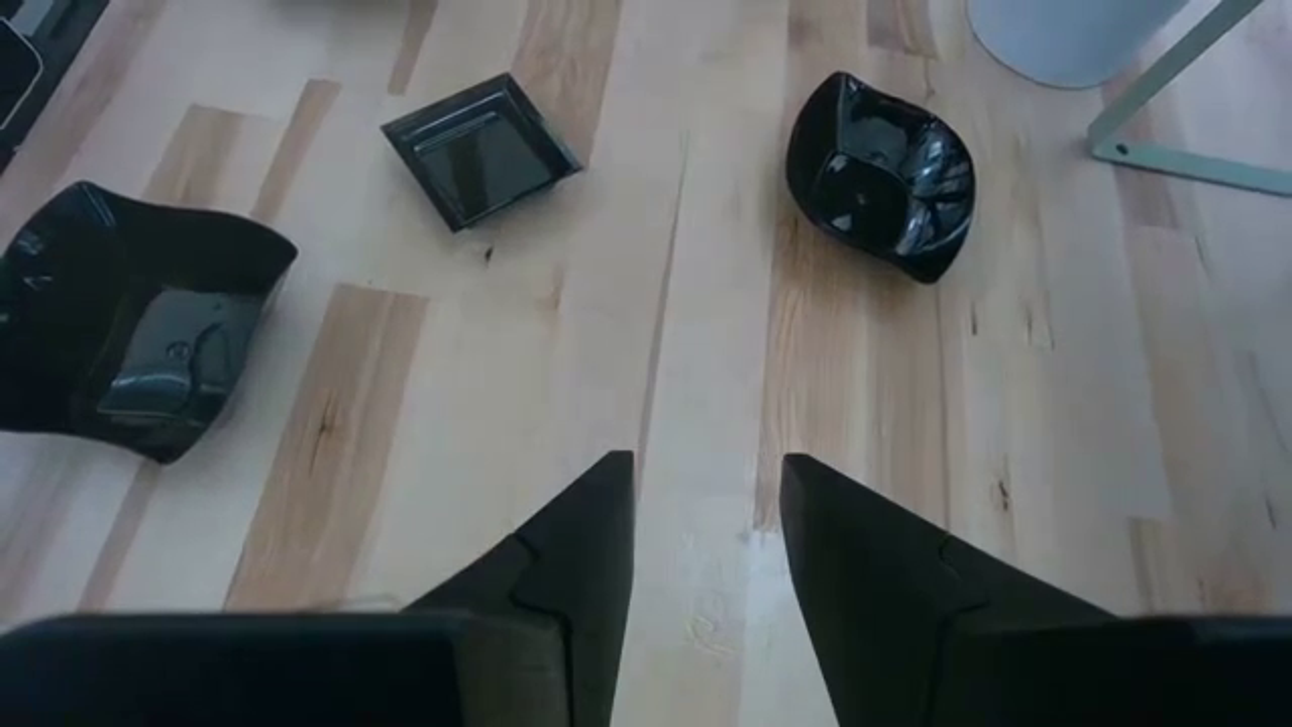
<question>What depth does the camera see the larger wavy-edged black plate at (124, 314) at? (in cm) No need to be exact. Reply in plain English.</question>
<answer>From where the picture was taken, the larger wavy-edged black plate at (124, 314) is about 24 centimetres away.</answer>
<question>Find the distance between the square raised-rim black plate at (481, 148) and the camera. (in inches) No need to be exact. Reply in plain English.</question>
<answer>From the viewpoint of this photo, the square raised-rim black plate at (481, 148) is 11 inches away.</answer>
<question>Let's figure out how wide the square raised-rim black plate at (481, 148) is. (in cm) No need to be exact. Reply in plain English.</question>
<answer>The true width of the square raised-rim black plate at (481, 148) is 6 centimetres.</answer>
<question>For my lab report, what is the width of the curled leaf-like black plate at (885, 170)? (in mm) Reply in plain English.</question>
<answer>Edge to edge, the curled leaf-like black plate at (885, 170) spans 84 millimetres.</answer>
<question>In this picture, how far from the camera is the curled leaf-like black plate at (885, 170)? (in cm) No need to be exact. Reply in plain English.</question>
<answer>Along the camera's viewing axis, the curled leaf-like black plate at (885, 170) is 29 centimetres out.</answer>
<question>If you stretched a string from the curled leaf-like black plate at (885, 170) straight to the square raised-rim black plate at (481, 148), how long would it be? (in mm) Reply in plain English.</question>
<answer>The actual distance between the curled leaf-like black plate at (885, 170) and the square raised-rim black plate at (481, 148) is close to 179 millimetres.</answer>
